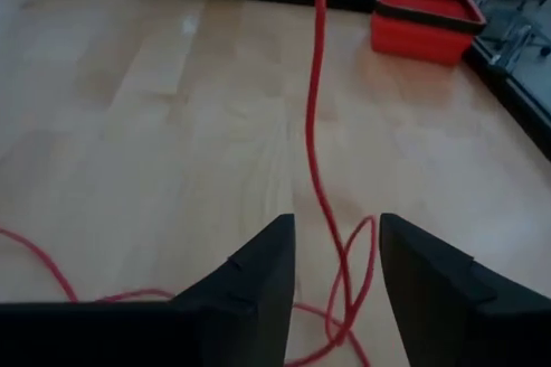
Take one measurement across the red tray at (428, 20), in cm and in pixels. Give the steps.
Actual size ≈ 10.8 cm
Opposite edges: (373, 11), (479, 31)
Size in the image = √((479 − 373)² + (31 − 11)²) = 108 px
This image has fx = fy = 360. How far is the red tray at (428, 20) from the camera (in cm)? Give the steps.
Depth = focal length × actual size ÷ size in the image = 360 × 10.8 ÷ 108 = 36.0 cm
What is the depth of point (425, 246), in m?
0.078
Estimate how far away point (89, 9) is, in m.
0.365
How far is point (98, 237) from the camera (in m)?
0.182
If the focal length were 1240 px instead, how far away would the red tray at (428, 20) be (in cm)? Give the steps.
Depth = focal length × actual size ÷ size in the image = 1240 × 10.8 ÷ 108 = 124.0 cm
